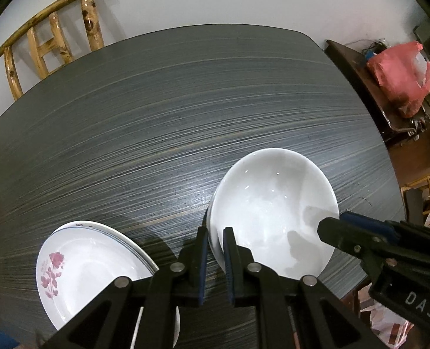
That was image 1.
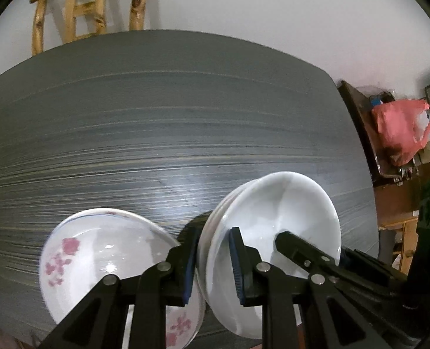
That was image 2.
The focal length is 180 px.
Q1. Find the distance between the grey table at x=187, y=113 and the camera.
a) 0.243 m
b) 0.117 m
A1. a

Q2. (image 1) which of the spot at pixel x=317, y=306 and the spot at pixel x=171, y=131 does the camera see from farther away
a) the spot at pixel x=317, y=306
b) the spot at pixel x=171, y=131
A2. b

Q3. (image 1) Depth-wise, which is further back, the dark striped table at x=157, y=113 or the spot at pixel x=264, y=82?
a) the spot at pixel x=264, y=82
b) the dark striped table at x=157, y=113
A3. a

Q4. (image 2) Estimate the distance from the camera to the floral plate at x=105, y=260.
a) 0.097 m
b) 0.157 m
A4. b

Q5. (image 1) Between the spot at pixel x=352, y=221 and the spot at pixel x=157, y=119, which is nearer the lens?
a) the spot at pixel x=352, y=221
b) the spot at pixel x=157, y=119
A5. a

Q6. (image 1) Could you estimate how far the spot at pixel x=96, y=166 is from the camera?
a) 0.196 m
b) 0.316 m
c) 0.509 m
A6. a

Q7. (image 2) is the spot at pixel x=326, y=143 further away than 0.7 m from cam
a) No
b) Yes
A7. a

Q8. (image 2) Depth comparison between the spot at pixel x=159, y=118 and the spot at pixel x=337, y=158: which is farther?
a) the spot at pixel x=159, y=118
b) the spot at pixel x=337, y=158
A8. b

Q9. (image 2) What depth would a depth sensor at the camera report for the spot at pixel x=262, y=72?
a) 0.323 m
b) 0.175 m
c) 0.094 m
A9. a

